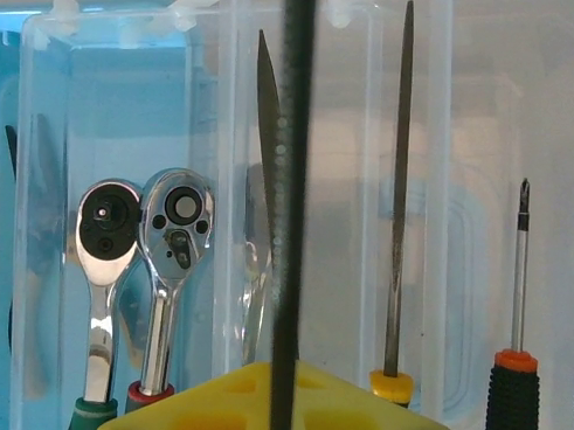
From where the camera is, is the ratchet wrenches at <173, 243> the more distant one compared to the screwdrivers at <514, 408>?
yes

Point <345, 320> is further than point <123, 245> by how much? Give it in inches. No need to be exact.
3 inches

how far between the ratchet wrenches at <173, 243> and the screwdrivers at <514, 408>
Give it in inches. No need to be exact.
5 inches

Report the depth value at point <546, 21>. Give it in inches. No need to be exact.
10 inches

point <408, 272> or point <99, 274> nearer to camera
point <99, 274>

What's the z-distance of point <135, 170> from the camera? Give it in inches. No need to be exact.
8 inches

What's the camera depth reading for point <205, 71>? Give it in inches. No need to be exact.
7 inches

